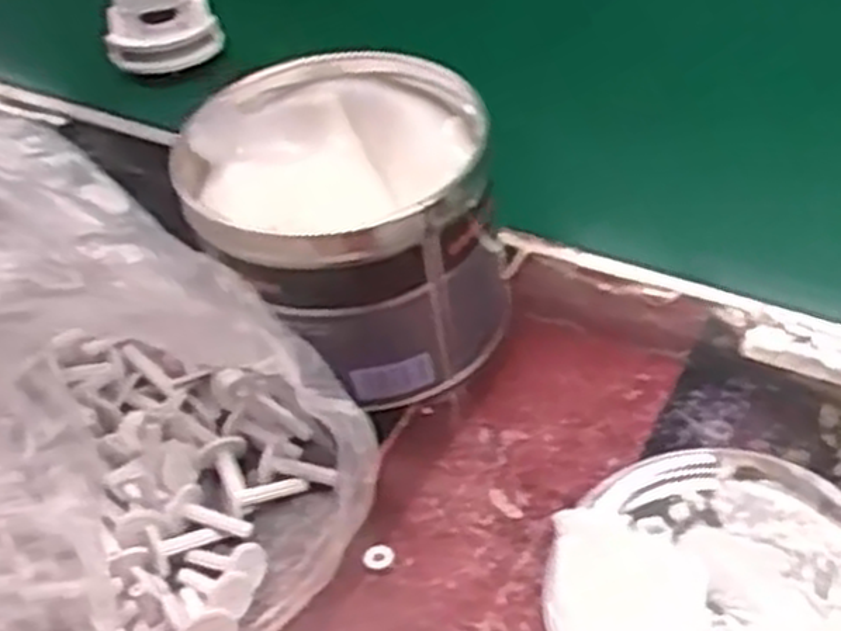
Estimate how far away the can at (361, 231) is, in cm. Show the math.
Opposite edges: (370, 50), (370, 411)
Real span: about 16.2 cm
Span in pixels = 411 - 50 = 361 px
Focal length: about 1060 px
Distance from the camera = focal length * real span / span in pixels = 1060 * 16.2 / 361 = 47.6 cm
